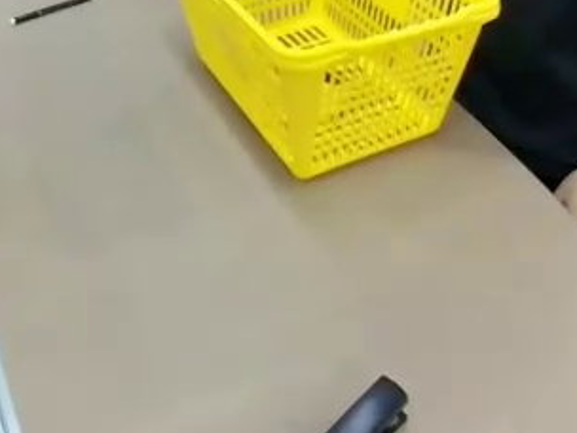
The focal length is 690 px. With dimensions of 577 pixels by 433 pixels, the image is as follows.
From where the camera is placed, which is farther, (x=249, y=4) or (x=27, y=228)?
(x=249, y=4)

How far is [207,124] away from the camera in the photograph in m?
0.806

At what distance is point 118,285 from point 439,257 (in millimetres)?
317

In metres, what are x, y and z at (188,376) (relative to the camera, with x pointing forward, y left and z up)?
(0.583, 0.085, -0.139)

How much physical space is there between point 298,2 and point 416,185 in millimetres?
342

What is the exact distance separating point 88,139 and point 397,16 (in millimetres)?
398

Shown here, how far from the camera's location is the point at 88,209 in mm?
716

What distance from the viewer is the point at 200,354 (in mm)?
599

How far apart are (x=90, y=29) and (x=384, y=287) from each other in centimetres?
59.6

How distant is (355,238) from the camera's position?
69.1 centimetres

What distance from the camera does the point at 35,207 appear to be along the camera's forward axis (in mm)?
719

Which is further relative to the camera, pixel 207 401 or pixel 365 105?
pixel 365 105

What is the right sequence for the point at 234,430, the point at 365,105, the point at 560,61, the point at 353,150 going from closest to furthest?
the point at 234,430 → the point at 365,105 → the point at 353,150 → the point at 560,61

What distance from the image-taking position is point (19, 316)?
0.622 m

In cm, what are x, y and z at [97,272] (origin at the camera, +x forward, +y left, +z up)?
(66.0, 18.8, -5.5)

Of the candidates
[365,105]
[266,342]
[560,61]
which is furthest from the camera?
[560,61]

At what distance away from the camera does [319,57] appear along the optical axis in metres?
0.583

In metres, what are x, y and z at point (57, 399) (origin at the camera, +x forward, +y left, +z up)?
(0.565, 0.199, -0.161)

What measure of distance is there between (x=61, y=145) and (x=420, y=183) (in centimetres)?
41.7

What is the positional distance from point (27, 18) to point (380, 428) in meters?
0.831

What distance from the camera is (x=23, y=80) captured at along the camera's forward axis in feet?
2.882

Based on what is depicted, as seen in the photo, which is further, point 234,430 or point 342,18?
point 342,18

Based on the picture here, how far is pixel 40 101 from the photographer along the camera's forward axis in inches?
33.26
